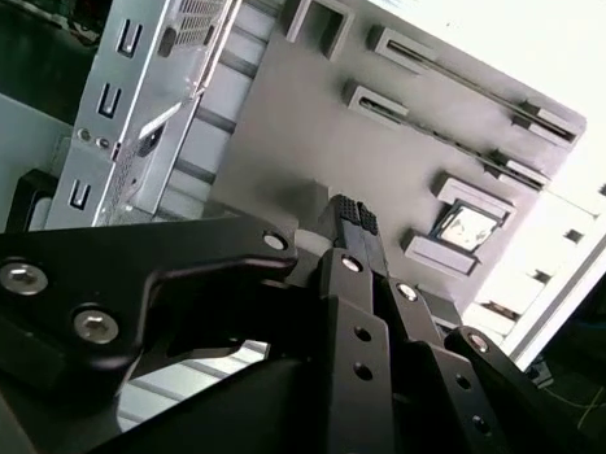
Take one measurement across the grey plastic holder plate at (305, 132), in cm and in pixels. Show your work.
Actual size ~ 21.4 cm
Opposite edges: (254, 83), (533, 203)
Size in pixels = sqrt((533 - 254)**2 + (203 - 83)**2) = 304 px
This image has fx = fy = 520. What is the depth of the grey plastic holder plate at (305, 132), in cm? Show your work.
Distance = focal length * actual size / size in pixels = 520 * 21.4 / 304 = 36.6 cm
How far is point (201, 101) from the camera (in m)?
0.34
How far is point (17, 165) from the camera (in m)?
0.20
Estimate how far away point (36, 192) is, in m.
0.19
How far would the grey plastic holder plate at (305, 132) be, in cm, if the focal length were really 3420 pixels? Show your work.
Distance = focal length * actual size / size in pixels = 3420 * 21.4 / 304 = 240.8 cm
